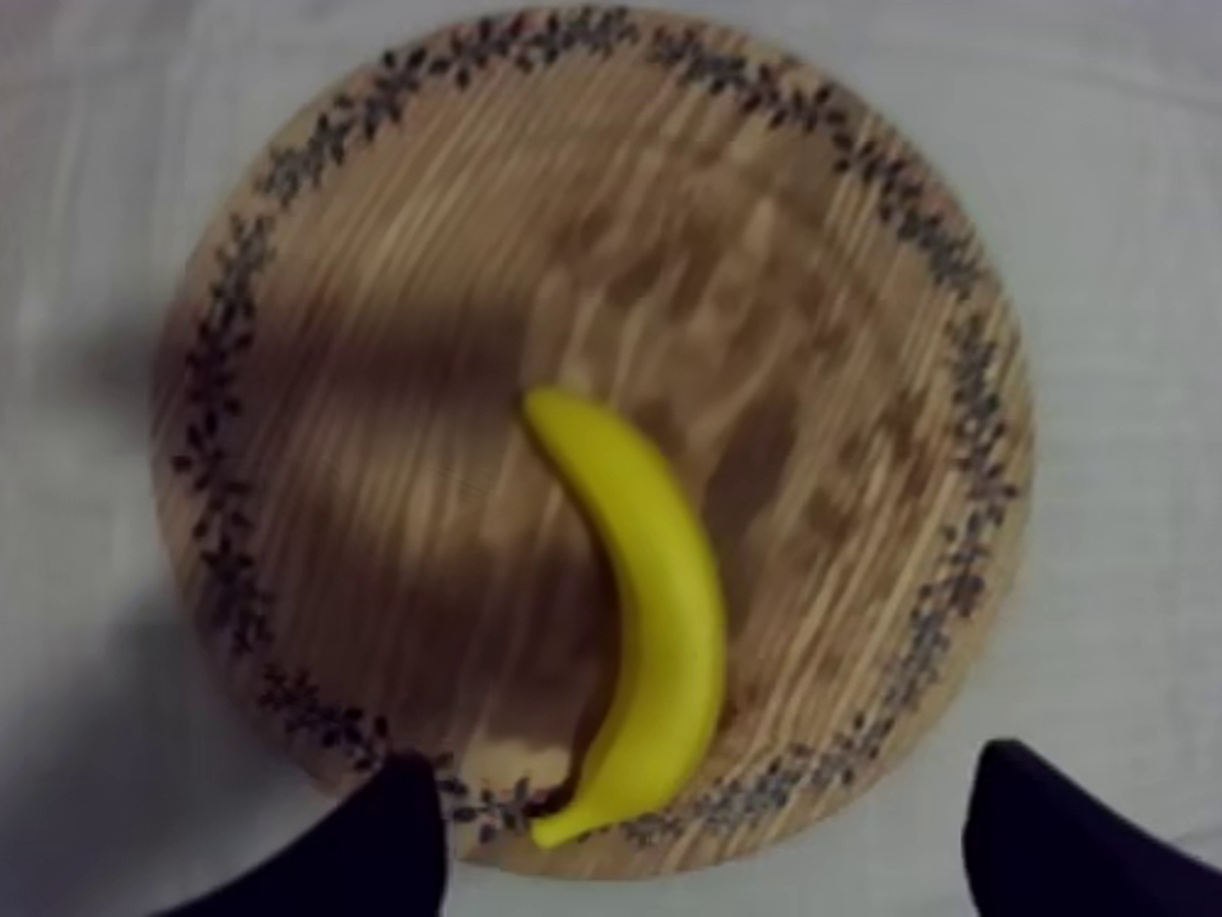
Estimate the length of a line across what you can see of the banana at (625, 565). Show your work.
Real size ≈ 14.3 cm
Edges: (624, 419), (629, 817)
Apparent size = √((629 − 624)² + (817 − 419)²) = 398 px
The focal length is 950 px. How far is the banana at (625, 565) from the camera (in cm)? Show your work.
Distance from the camera = focal length × real size ÷ apparent size = 950 × 14.3 ÷ 398 = 34.1 cm
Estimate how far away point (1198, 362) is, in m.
0.387
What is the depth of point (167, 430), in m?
0.330
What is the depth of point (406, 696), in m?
0.339
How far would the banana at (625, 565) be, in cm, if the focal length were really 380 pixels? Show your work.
Distance from the camera = focal length × real size ÷ apparent size = 380 × 14.3 ÷ 398 = 13.7 cm
